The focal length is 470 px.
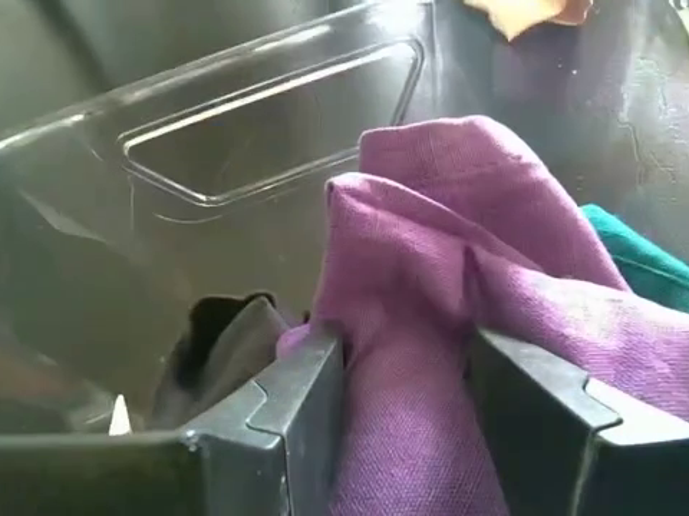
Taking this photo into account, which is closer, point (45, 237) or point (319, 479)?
point (319, 479)

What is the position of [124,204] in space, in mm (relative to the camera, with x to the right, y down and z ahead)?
(-113, -28, 245)

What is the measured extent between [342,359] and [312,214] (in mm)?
125

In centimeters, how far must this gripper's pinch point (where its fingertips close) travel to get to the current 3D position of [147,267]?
15.4

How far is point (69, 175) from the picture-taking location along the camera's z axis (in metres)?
0.27

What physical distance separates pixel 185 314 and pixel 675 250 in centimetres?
19.6

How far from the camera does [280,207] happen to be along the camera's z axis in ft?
0.72

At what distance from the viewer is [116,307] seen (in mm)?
210

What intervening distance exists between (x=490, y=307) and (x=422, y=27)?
231 mm

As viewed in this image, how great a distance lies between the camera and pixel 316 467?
0.252ft

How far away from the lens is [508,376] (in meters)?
0.08

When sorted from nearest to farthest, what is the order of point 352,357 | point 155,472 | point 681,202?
point 155,472, point 352,357, point 681,202

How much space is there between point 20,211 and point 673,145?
1.070 ft

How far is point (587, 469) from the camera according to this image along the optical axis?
5.8 centimetres

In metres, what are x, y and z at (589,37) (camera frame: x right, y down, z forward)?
(0.131, -0.118, 0.241)

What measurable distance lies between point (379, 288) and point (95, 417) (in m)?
0.14

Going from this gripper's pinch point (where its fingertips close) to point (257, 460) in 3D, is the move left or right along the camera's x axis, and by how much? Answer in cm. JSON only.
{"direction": "left", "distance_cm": 2.5}

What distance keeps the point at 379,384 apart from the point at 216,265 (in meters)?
0.13

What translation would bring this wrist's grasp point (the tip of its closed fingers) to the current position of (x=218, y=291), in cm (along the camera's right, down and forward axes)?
(-7.0, -0.4, 9.4)

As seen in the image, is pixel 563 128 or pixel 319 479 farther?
pixel 563 128

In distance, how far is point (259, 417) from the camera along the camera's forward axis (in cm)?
6.2

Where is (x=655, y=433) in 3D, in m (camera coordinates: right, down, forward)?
(0.038, 0.022, 0.055)

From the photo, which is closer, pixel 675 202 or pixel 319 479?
pixel 319 479

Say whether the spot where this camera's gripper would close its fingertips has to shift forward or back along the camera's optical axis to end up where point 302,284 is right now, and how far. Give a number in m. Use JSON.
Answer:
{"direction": "forward", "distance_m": 0.087}

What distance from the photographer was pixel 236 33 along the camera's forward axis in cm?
31.3

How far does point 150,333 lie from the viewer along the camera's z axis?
199 millimetres

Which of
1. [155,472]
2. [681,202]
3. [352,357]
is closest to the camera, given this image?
[155,472]
